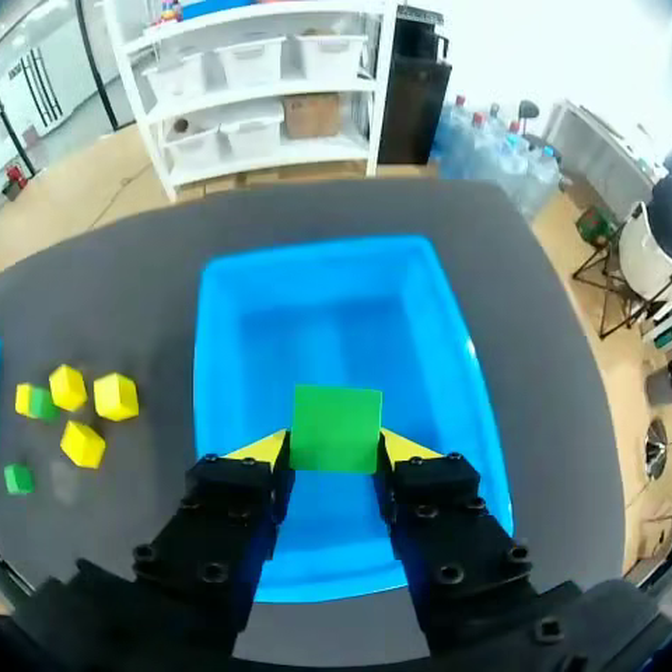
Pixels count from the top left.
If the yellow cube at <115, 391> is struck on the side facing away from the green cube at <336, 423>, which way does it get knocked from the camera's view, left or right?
Right
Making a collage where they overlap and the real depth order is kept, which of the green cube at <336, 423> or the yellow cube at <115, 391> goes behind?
The yellow cube
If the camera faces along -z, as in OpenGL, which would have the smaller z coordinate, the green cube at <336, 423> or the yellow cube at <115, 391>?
The yellow cube
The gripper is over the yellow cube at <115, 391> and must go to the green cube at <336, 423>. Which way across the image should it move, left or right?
Right
